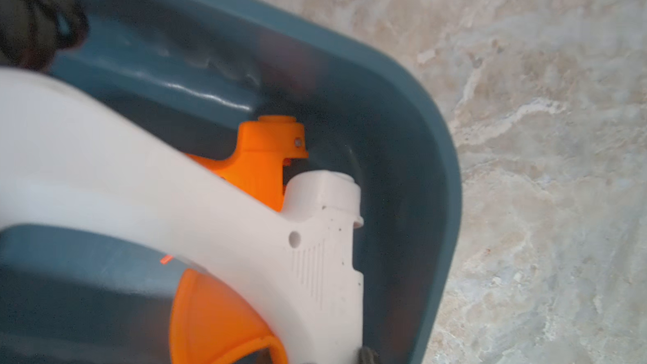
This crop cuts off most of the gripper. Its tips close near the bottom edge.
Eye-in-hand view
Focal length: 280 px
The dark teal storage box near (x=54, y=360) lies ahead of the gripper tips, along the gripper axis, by 0.030 m.
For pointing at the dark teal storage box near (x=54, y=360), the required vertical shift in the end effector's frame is down.
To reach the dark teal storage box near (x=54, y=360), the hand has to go left.
